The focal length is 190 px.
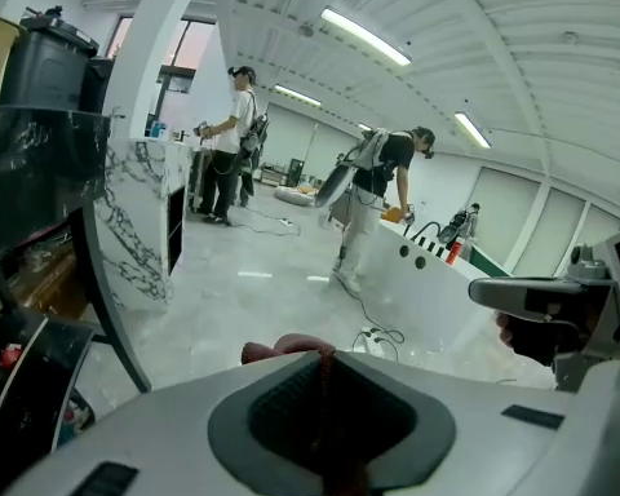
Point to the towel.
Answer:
[289,346]

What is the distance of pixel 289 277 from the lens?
161.4 centimetres

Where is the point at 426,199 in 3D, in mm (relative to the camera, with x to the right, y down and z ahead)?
(3111, -1317, 4658)

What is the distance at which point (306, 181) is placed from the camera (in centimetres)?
526.0

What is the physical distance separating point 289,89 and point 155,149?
4.765 m

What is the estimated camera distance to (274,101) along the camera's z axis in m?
4.469

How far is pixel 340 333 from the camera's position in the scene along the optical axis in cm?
116.0

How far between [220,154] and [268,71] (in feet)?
11.708

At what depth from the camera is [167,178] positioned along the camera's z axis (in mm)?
707

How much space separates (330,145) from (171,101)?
472.1 cm

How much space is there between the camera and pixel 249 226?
2389 mm

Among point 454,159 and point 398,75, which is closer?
point 398,75

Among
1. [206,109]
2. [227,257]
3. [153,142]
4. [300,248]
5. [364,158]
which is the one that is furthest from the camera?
[206,109]

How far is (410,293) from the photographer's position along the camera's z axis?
1525 millimetres

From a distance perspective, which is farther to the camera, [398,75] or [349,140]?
[349,140]

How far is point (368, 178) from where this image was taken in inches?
55.52

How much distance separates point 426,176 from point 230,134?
5021 mm

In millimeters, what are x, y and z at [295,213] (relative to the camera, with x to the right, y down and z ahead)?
(-278, -637, 3611)
